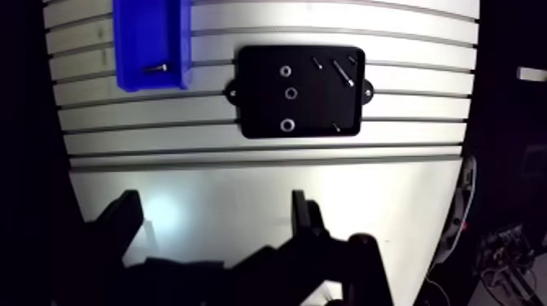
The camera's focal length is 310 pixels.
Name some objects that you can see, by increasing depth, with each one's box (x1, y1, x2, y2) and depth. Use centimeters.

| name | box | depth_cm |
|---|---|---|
| blue plastic bin | [113, 0, 191, 92] | 44.1 |
| metal bolt | [143, 63, 168, 73] | 46.1 |

